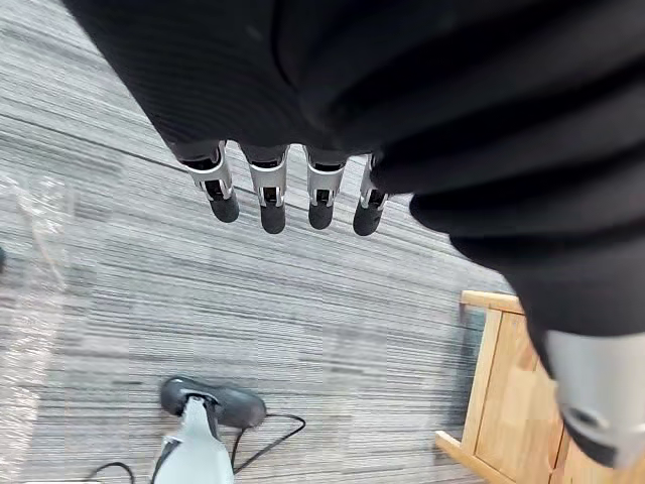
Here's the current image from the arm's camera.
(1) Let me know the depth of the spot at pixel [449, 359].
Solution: 807mm
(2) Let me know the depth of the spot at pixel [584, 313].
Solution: 77mm
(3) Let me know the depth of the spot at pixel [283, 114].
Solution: 74mm
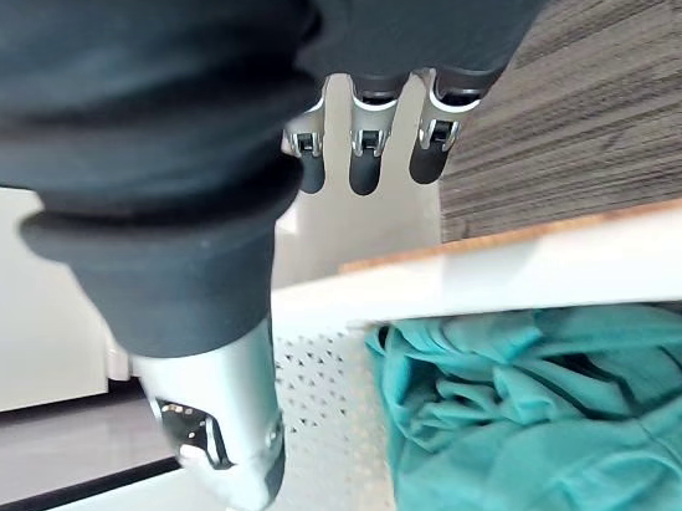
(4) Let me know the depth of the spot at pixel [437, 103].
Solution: 126mm
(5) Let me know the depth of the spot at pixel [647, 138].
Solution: 495mm
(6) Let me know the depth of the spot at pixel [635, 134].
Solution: 505mm
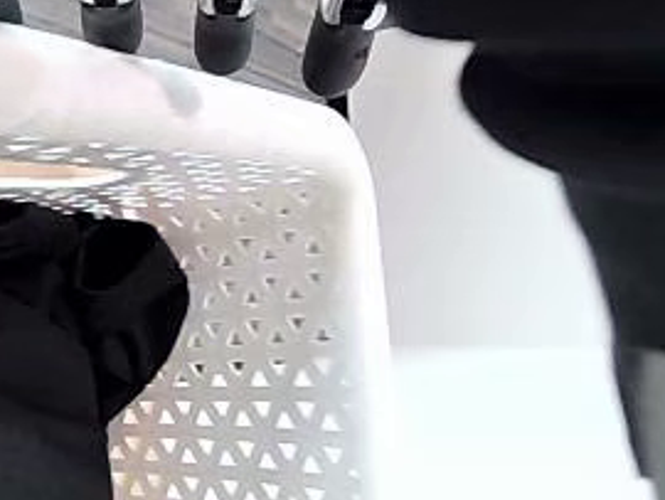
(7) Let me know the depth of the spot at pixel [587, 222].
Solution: 73mm
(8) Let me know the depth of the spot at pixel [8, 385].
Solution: 223mm
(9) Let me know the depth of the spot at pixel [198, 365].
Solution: 288mm
